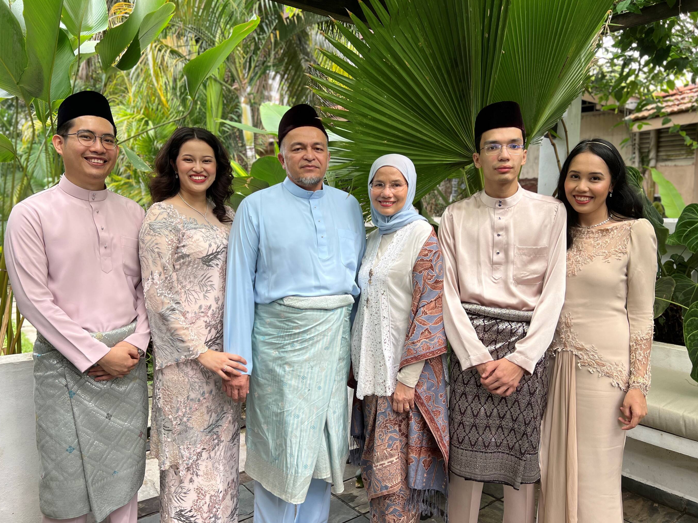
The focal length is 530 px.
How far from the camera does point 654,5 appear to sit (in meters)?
2.91

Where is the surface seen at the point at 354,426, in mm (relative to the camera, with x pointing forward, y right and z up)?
(2158, 22, -677)

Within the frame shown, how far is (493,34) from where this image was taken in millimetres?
1924

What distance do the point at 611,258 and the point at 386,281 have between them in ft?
2.70

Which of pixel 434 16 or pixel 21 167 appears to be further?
pixel 21 167

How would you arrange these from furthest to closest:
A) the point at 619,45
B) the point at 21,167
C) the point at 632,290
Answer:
the point at 619,45 > the point at 21,167 > the point at 632,290

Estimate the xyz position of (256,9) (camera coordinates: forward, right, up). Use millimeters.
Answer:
(6969, -1224, 3327)

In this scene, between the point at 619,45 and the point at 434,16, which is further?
the point at 619,45

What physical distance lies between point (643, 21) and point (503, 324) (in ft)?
7.24

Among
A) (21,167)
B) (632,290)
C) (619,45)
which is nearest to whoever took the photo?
(632,290)

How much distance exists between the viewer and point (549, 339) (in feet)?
6.20

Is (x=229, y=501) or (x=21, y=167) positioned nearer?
(x=229, y=501)

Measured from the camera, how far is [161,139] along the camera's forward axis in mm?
7099

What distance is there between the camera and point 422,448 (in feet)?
6.51

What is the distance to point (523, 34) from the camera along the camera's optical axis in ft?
6.83

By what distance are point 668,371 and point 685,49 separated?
2.67m

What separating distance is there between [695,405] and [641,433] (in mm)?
282

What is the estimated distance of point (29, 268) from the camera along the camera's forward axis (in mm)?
1764

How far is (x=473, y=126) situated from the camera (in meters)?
2.18

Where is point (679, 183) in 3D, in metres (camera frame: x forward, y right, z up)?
(7.59, 4.75, 1.12)

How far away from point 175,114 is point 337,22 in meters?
5.80

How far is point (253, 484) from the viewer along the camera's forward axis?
119 inches

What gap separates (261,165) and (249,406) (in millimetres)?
1423
